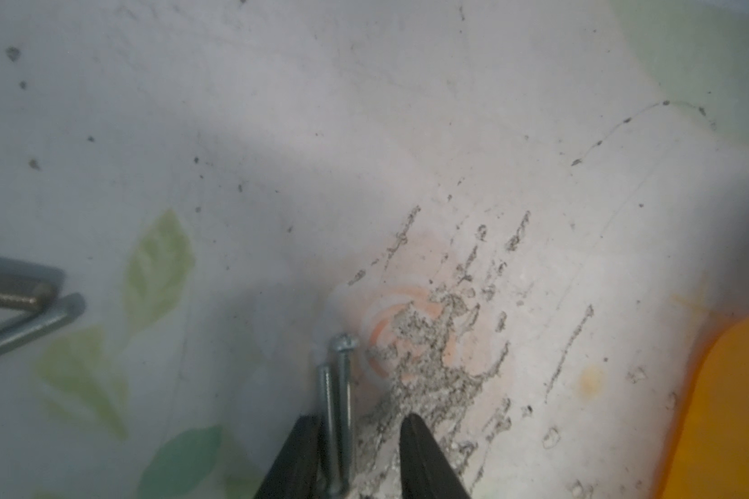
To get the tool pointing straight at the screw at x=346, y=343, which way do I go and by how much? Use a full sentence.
The sideways and vertical offset from the gripper's axis to the screw at x=346, y=343 is 0.4 centimeters to the left and 1.8 centimeters up.
